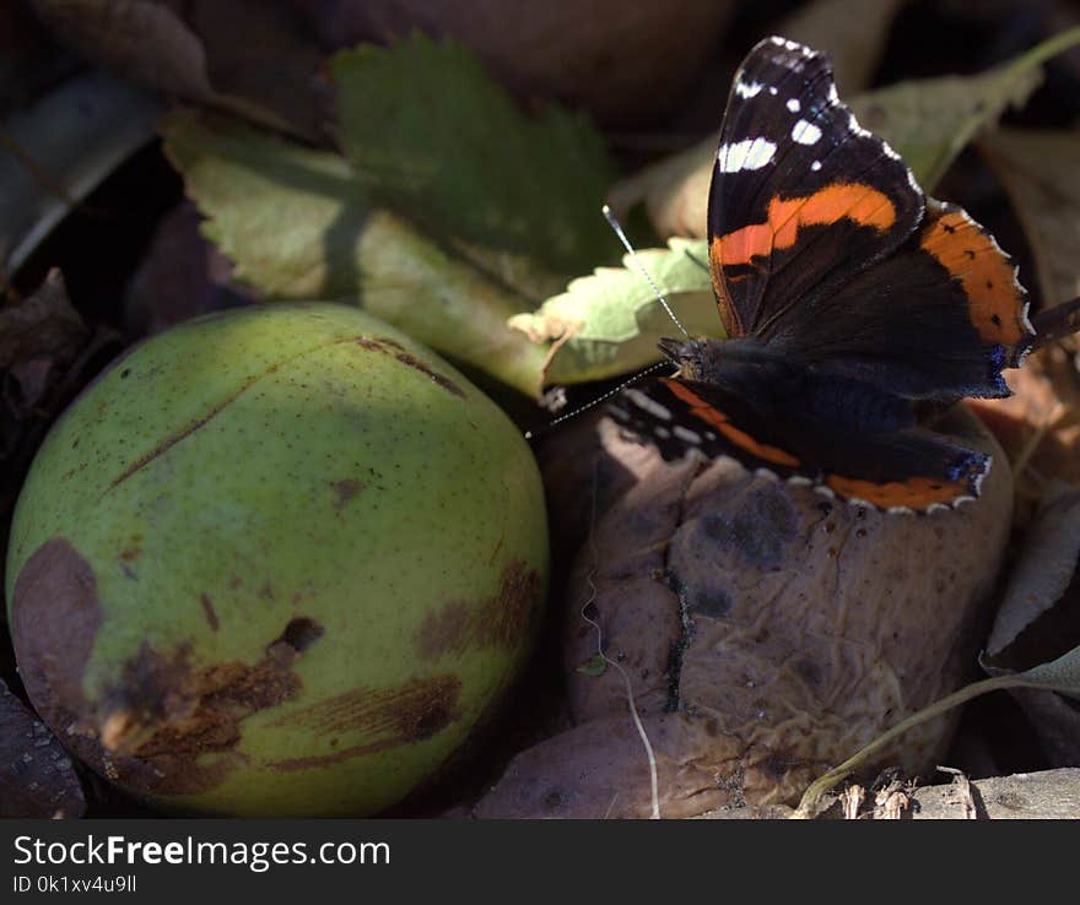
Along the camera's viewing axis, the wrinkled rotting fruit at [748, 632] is 18.9 cm out.
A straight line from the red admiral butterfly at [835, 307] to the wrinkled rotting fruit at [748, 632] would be 3.6 cm long.
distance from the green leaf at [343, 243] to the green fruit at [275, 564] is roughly 6.1 cm
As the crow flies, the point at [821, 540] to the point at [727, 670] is 1.6 cm.
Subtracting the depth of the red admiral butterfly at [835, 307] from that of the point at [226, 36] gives 4.6 cm.
